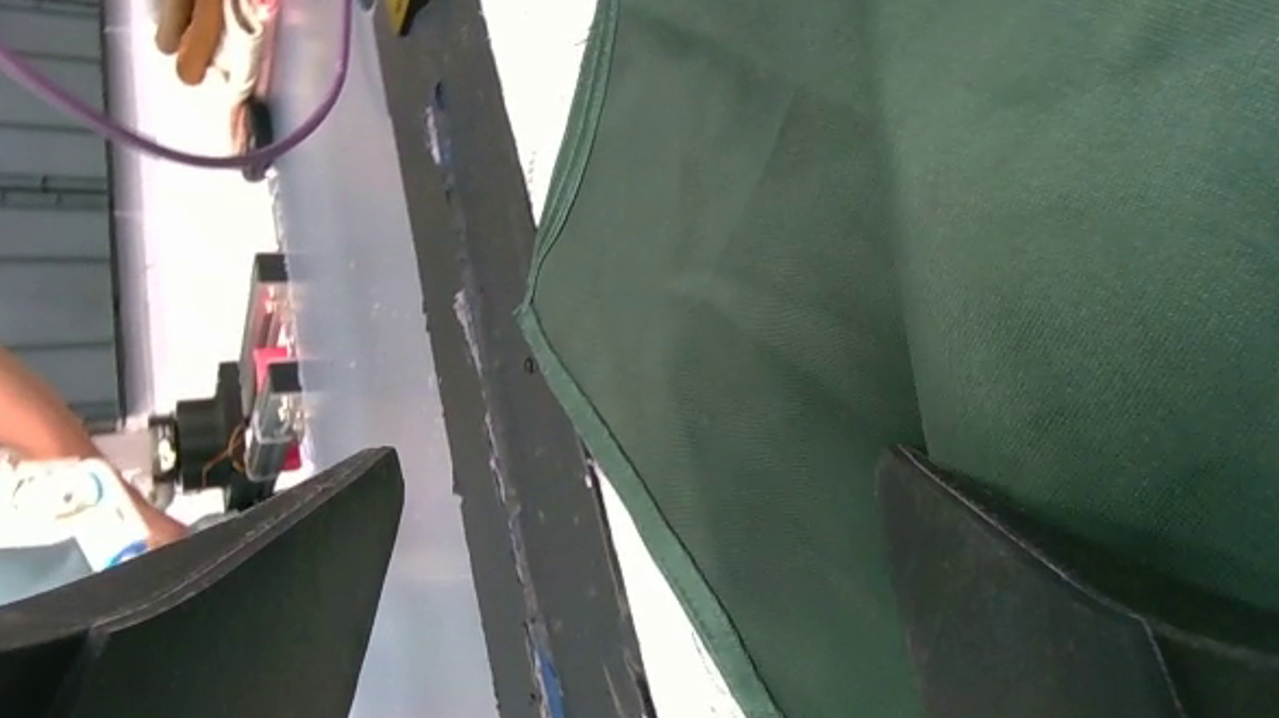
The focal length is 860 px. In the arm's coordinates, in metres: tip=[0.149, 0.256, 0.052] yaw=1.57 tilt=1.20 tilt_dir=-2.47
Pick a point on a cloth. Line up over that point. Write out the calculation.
Cloth: at (945, 164)
Where the gripper would land: (813, 447)
Error right in the picture ≈ 0.034 m
Error up in the picture ≈ 0.051 m
Picture right, in the arm's axes = (cos(yaw), sin(yaw)) = (cos(1.57), sin(1.57)) = (0.001, 1.000)
Picture up, in the arm's axes = (-sin(yaw), cos(yaw)) = (-1.000, 0.001)
Move = error right × picture right + error up × picture up = 0.034 × (0.001, 1.000) + 0.051 × (-1.000, 0.001) = (-0.051, 0.034) m
Goal = tip + move = (0.149, 0.256) + (-0.051, 0.034) = (0.098, 0.290) m
Distance to move = √((-0.051)² + 0.034²) = 0.061 m
Lined up before the move (within 0.02 m)? 0.061 ≥ 0.02, so no
